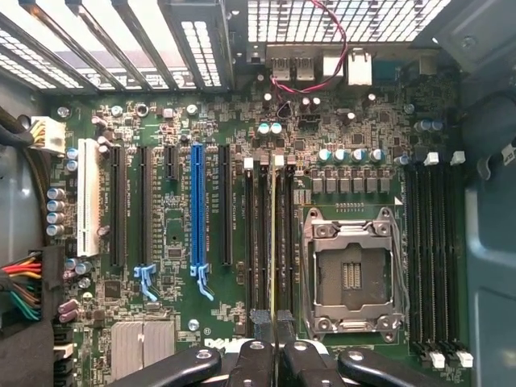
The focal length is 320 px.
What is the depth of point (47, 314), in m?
0.22
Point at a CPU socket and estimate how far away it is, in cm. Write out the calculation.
Position in the image: (351, 260)
Edges: (351, 220), (353, 332)
Apparent size = sqrt((353 - 351)^2 + (332 - 220)^2) = 112 px
Actual size: about 8.4 cm
Depth = focal length * actual size / apparent size = 320 * 8.4 / 112 = 24.0 cm
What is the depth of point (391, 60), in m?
0.23
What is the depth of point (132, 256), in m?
0.24
